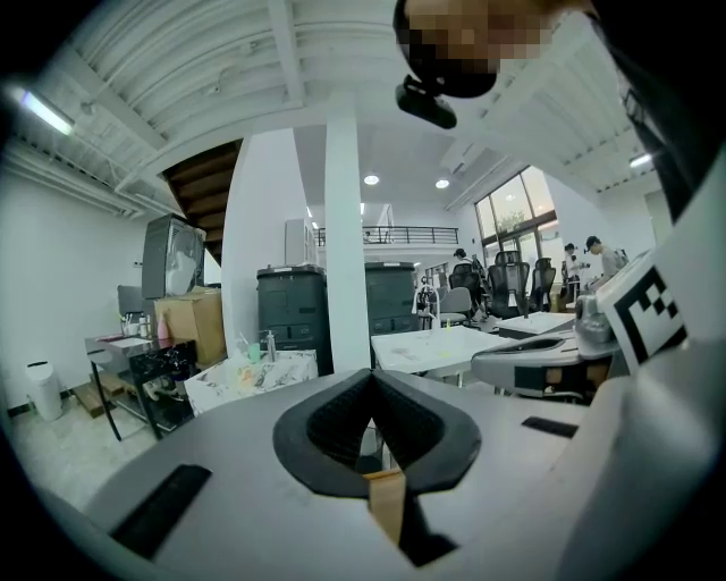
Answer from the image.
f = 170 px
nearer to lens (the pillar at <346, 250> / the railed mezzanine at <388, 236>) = the pillar
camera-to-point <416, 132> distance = 333 cm
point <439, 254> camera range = 657 cm
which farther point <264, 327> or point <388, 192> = point <388, 192>
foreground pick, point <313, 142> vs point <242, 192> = point <242, 192>
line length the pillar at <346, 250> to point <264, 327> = 83 cm
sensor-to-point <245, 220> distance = 120 cm
